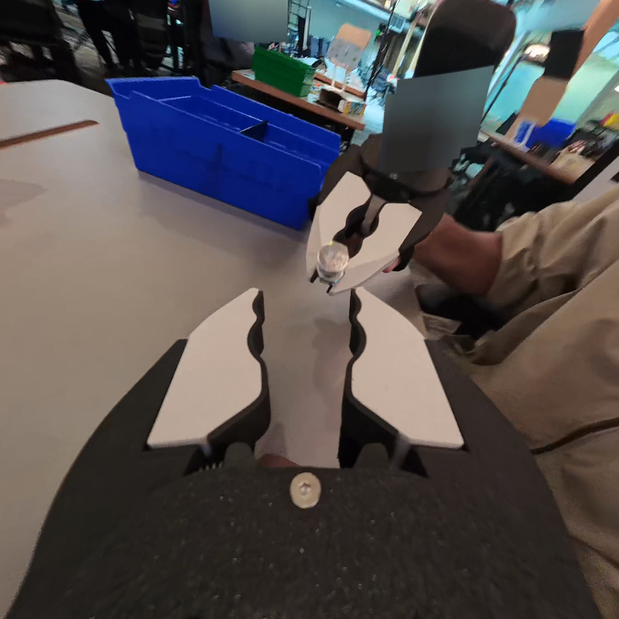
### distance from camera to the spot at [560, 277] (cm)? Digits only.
33.2

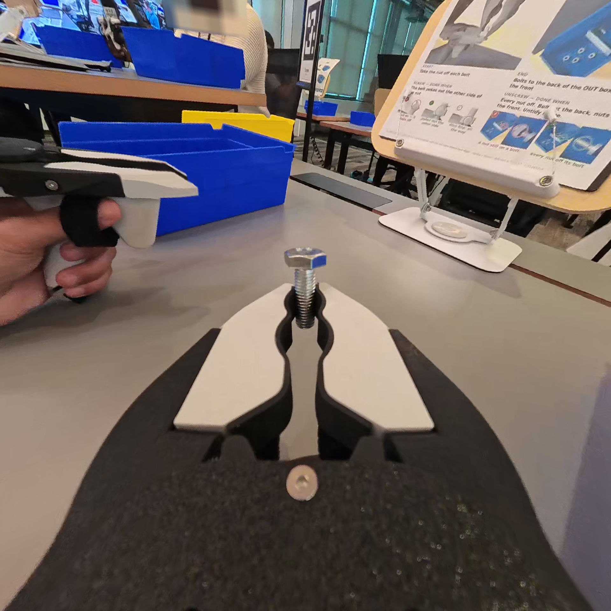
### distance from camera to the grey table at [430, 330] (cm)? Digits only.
27.3

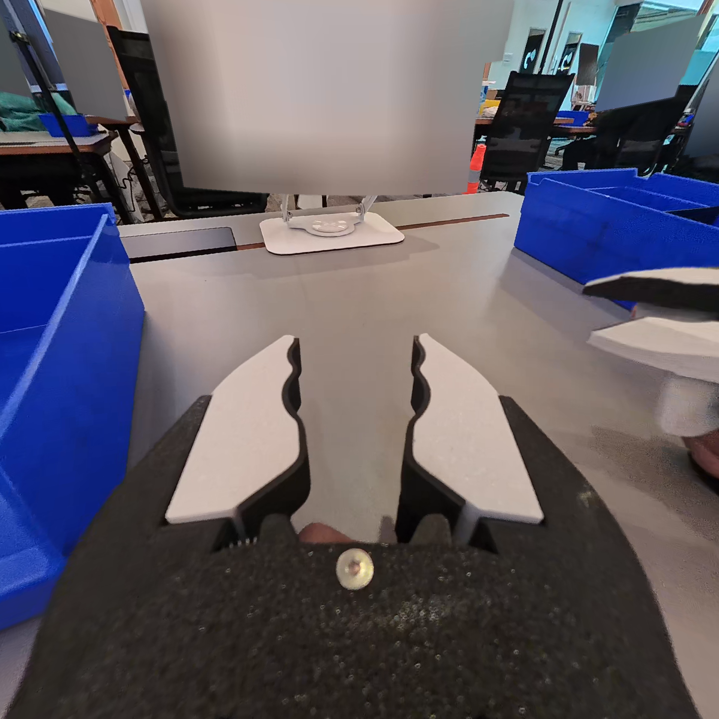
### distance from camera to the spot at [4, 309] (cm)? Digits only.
27.9

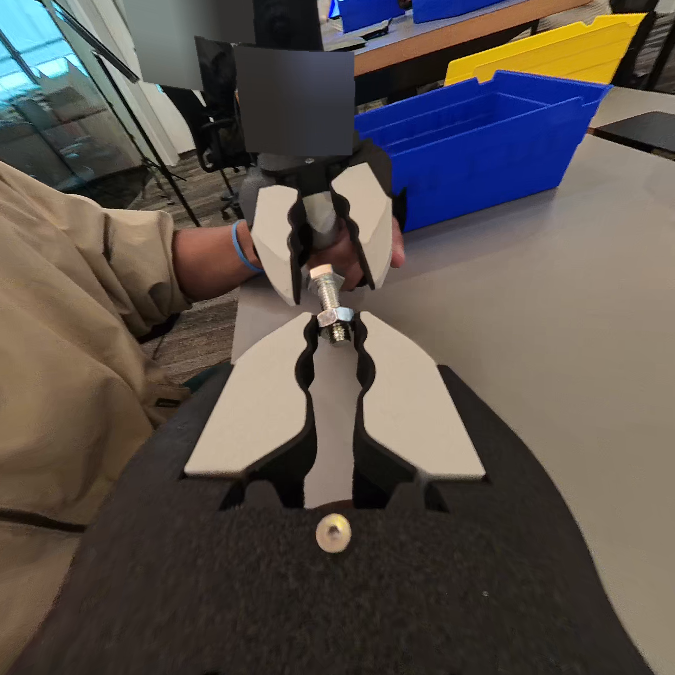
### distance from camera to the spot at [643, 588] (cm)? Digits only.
13.8

